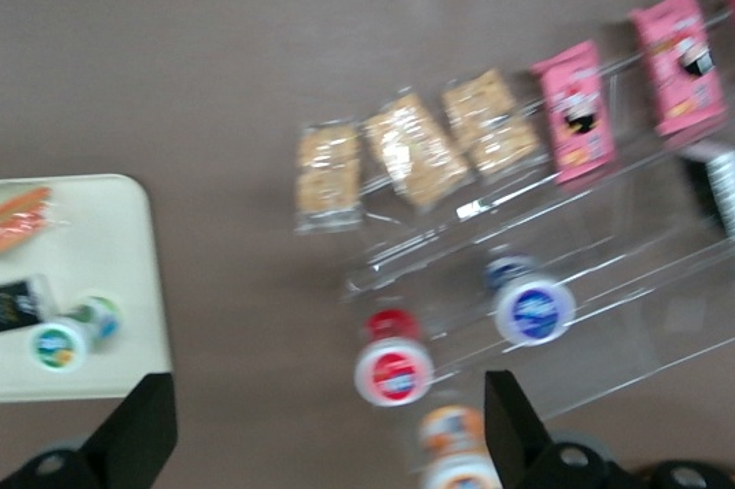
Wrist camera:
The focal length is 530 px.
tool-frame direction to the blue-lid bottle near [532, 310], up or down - down
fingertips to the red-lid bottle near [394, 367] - 29 centimeters
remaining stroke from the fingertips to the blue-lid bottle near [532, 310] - 26 centimeters
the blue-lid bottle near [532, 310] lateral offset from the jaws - right by 14 centimeters
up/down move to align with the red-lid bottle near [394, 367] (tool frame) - down by 12 centimeters
